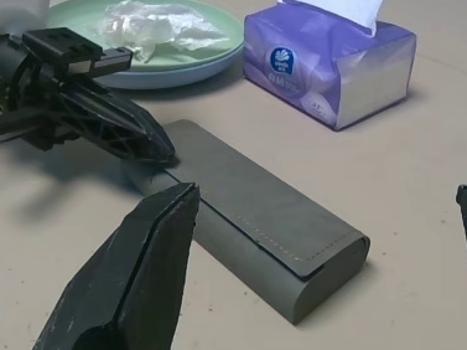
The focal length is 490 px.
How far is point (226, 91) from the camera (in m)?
0.419
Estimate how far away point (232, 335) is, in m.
0.219
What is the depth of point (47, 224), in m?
0.266
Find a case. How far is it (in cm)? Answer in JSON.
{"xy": [264, 224], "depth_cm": 24.7}
